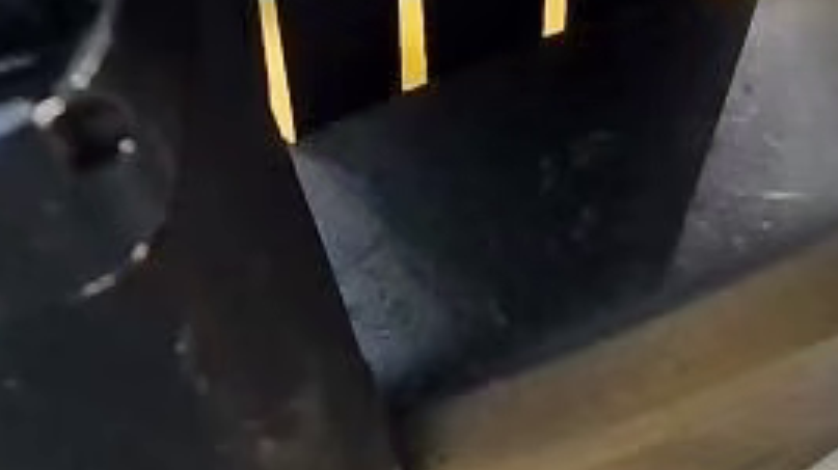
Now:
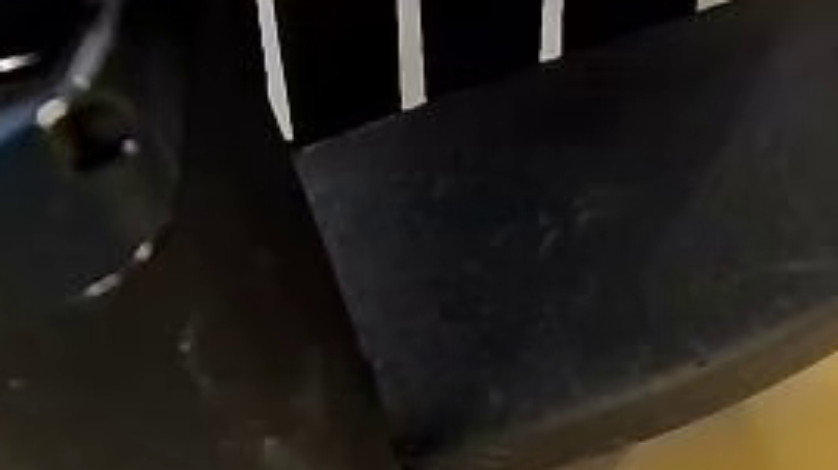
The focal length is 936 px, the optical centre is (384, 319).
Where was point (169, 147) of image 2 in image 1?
on the gripper
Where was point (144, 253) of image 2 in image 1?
on the gripper
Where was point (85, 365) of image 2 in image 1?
on the gripper
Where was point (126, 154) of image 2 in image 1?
on the gripper
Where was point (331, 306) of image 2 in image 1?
on the gripper
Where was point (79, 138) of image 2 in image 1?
on the gripper
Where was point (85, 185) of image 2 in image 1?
on the gripper
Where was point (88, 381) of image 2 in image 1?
on the gripper
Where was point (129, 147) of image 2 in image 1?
on the gripper
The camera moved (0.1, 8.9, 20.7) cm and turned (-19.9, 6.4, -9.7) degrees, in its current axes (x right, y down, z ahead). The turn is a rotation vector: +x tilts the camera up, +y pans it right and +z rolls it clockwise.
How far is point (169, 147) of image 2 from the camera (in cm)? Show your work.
Same point in image 1: it moves with the camera, so can't triangulate
Estimated depth ≈ 5.4 cm
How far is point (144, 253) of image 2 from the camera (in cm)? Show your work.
Same point in image 1: it moves with the camera, so can't triangulate
Estimated depth ≈ 5.4 cm
